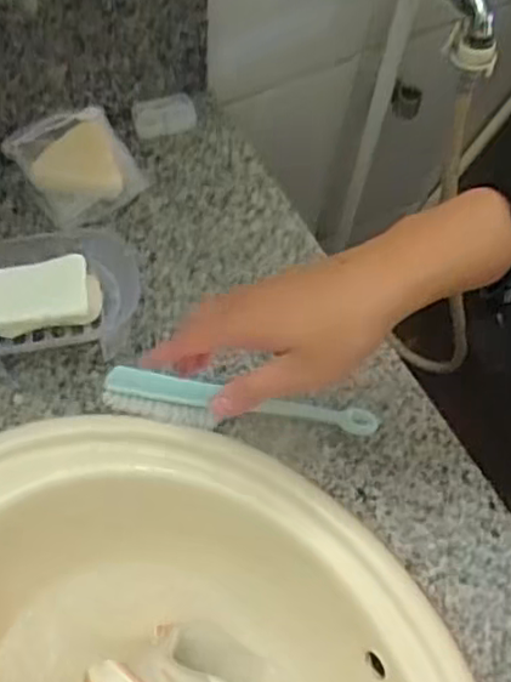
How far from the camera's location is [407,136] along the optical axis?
1.126 meters

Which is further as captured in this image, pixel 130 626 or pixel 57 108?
pixel 57 108

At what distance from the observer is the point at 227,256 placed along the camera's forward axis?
0.658 m

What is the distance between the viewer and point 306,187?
1.008 metres

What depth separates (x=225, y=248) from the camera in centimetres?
66.2

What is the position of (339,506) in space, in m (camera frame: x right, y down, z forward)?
(0.061, 0.126, 0.553)

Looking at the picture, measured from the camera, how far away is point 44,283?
56.3cm

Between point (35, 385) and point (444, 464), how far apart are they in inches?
12.87

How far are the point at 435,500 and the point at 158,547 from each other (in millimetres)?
215

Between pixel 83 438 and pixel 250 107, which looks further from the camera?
pixel 250 107

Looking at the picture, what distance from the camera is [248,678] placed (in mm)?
570

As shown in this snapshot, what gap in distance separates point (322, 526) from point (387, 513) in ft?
0.164

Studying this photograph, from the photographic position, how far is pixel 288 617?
0.553 metres

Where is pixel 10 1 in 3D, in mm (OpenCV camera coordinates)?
(-188, -250, 587)

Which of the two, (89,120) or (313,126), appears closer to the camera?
(89,120)

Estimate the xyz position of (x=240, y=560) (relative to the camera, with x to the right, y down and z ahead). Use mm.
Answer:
(-12, 174, 567)

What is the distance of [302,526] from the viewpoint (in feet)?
1.784

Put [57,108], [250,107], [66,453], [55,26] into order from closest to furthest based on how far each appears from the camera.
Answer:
[66,453] → [55,26] → [57,108] → [250,107]

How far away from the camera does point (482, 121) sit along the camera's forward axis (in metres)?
1.127

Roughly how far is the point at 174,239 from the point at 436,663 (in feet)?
1.309

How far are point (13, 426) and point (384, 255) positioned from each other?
1.038 feet

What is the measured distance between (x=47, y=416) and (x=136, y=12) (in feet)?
1.117

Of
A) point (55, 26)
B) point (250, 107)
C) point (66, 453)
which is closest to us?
point (66, 453)
